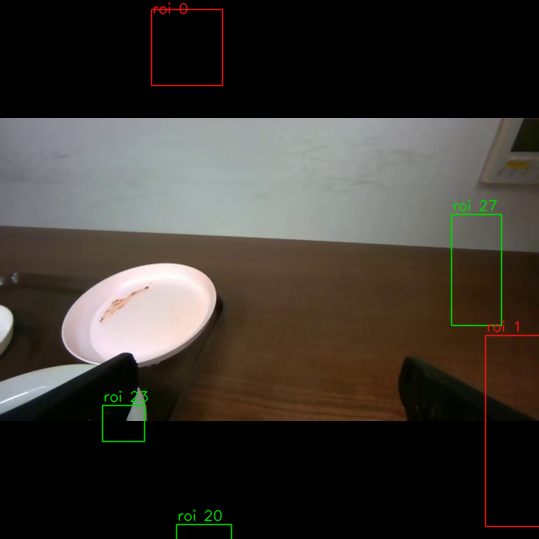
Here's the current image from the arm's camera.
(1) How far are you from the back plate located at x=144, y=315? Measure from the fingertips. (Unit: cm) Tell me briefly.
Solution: About 32.2 centimeters from the back plate located at x=144, y=315.
